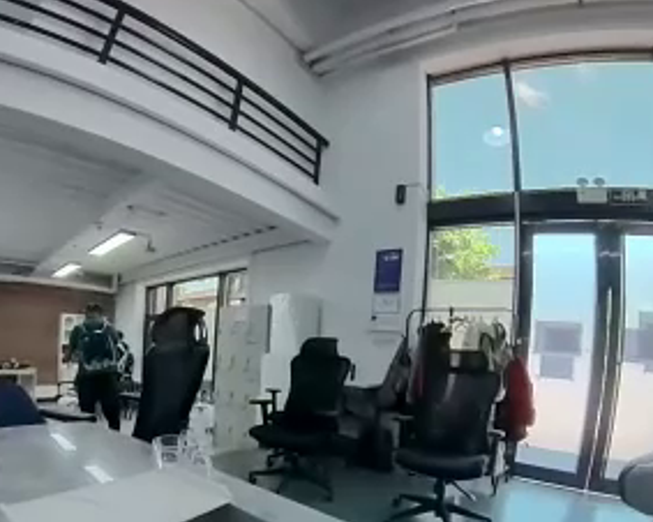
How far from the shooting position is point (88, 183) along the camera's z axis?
317.2 centimetres

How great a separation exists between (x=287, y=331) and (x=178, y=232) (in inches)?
83.77

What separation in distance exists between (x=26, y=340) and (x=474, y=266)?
5.946m

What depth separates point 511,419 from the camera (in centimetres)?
243.0

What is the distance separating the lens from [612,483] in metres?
2.129

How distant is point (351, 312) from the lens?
3.737 meters

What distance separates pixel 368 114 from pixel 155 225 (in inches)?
113.03

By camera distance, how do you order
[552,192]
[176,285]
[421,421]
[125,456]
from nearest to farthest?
[125,456] → [421,421] → [552,192] → [176,285]

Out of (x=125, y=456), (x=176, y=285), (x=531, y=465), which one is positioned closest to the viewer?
(x=125, y=456)

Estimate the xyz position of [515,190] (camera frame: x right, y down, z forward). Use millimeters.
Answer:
(1826, -777, 3385)

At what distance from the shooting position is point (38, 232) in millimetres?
3939

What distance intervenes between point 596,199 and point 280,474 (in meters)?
3.699

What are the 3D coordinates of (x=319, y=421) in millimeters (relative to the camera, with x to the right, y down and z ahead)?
(-48, 1151, 2346)

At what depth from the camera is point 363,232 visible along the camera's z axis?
12.906 feet

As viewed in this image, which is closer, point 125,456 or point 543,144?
point 125,456

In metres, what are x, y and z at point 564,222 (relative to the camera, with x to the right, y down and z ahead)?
(2.228, -0.494, 3.127)

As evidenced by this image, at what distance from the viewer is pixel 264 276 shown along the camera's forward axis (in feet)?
15.066

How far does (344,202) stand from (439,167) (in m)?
1.098

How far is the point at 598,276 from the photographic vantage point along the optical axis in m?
2.829

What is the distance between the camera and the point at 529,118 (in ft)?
11.585

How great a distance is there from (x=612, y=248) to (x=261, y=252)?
3.917m

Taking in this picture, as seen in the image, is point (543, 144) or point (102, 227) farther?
point (102, 227)
